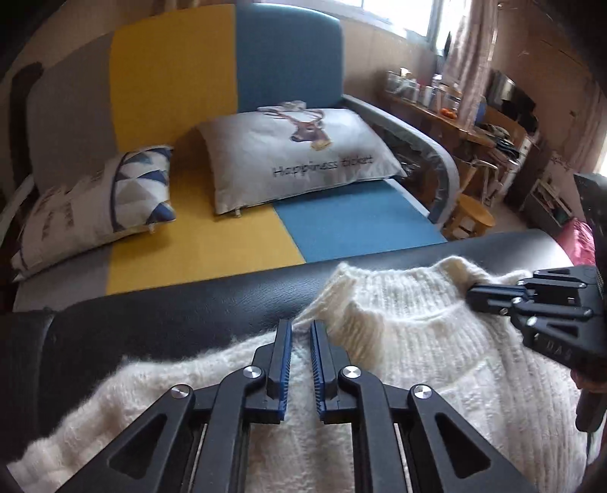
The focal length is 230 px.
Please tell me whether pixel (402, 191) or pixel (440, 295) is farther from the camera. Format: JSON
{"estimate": "pixel (402, 191)"}
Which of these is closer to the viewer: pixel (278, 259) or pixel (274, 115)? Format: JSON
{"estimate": "pixel (278, 259)"}
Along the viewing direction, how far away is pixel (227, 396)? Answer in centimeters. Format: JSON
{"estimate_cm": 6.3}
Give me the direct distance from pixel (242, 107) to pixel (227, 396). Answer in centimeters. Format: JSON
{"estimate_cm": 73.4}
